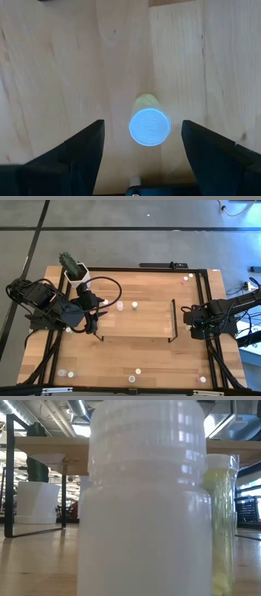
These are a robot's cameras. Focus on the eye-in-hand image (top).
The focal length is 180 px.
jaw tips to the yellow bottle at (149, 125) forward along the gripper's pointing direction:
0.008 m
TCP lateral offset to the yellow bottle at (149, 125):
0.005 m right
